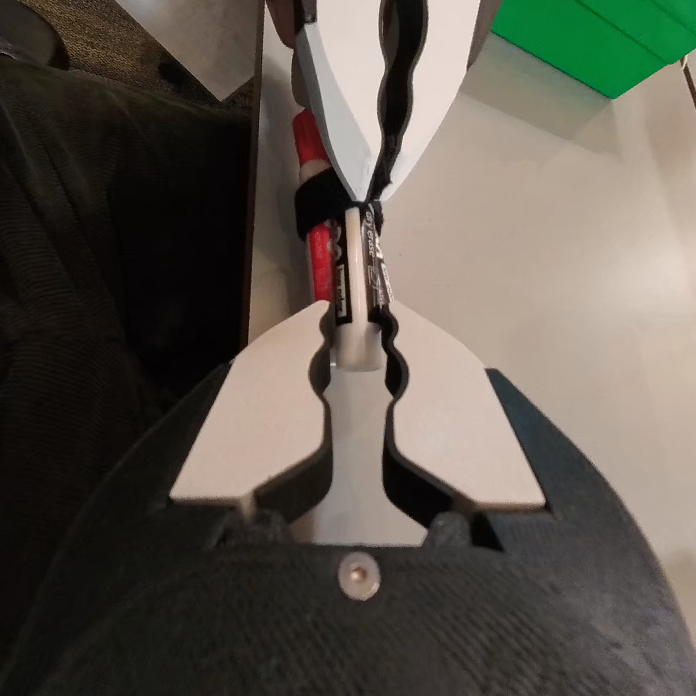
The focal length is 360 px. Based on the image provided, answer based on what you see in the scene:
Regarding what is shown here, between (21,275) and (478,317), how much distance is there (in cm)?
25.1

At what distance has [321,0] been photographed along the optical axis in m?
0.099

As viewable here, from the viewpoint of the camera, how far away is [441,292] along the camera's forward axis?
0.222 metres

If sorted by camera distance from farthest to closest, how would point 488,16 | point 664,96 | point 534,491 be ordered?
point 664,96 → point 488,16 → point 534,491

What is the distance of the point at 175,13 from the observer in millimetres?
662

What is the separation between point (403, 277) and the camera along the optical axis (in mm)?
213

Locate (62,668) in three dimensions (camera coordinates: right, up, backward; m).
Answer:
(-0.033, -0.037, -0.046)

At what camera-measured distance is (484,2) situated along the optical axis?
0.117 metres

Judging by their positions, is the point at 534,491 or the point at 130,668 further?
the point at 534,491

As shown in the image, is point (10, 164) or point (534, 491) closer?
point (534, 491)

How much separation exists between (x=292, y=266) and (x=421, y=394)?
12.2 centimetres

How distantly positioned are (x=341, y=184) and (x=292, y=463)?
0.376 feet

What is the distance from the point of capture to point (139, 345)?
24.2 centimetres

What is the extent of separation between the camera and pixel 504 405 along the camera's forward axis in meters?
0.084

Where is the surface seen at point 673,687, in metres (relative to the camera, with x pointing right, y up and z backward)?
(0.040, -0.041, -0.046)

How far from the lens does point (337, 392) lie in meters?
0.183

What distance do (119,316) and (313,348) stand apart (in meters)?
0.170

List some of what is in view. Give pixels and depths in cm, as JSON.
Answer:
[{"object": "black strap", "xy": [316, 204], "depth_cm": 14.7}, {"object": "markers", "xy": [360, 343], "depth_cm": 13.2}, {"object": "red marker", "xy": [319, 259], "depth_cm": 14.9}]
